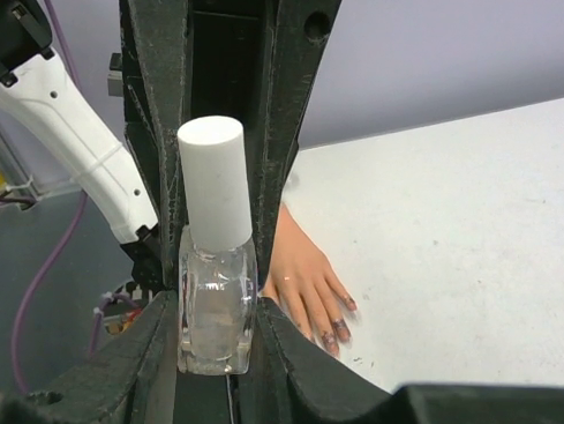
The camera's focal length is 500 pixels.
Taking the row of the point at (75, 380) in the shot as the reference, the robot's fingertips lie above it.
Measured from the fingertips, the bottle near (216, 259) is 1.9 centimeters away.
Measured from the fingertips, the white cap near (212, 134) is 5.1 centimeters away.
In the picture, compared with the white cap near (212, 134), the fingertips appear lower.
